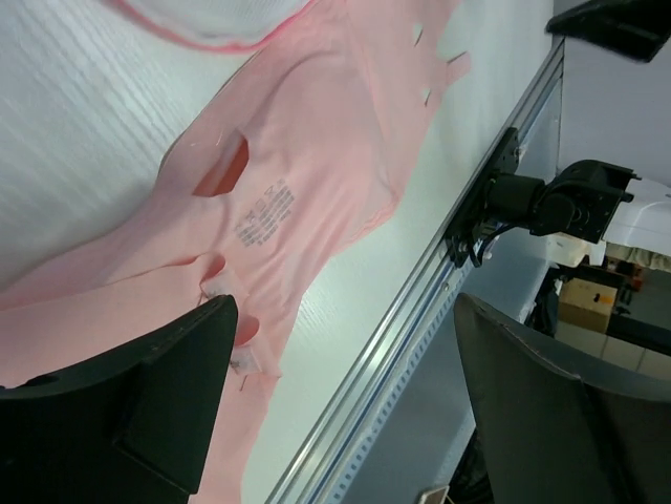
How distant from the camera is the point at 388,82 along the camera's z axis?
0.307 m

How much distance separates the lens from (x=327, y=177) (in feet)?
0.780

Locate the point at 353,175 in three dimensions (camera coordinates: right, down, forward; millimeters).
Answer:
(8, -48, 255)

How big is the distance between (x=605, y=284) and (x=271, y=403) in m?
4.012

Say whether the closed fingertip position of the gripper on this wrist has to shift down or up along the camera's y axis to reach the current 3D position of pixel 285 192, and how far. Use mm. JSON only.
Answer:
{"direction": "up", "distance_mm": 50}

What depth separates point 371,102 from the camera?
0.951ft

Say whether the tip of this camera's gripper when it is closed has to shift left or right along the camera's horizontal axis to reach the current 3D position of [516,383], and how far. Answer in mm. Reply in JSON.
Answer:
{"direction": "right", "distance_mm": 40}

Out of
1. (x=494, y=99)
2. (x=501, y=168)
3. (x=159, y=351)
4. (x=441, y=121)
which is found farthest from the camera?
(x=501, y=168)

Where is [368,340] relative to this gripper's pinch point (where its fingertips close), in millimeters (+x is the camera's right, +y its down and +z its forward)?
(26, 67, 251)

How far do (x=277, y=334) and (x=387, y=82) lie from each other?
0.201m

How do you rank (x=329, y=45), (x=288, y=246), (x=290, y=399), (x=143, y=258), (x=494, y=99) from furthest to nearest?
(x=494, y=99) → (x=290, y=399) → (x=329, y=45) → (x=288, y=246) → (x=143, y=258)

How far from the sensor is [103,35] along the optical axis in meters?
0.156

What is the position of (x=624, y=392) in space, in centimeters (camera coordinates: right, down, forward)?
(4.3, 2.1, 6.2)

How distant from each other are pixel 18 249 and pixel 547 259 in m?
1.043

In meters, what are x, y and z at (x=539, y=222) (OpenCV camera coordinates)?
(0.225, -0.035, 0.462)

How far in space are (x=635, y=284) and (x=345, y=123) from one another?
195.75 inches

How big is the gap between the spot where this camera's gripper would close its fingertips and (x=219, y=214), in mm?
80

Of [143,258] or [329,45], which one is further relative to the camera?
[329,45]

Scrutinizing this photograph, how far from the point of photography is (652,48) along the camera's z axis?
30.1cm

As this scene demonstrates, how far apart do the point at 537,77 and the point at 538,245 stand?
0.397m

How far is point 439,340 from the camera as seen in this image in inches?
21.59

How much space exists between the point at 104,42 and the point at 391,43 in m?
0.203

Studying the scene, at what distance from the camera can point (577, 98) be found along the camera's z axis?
2.266 ft

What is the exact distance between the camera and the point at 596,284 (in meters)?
3.541

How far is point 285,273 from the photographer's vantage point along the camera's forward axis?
0.739 feet

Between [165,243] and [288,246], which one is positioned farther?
[288,246]

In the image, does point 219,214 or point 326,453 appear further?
point 326,453
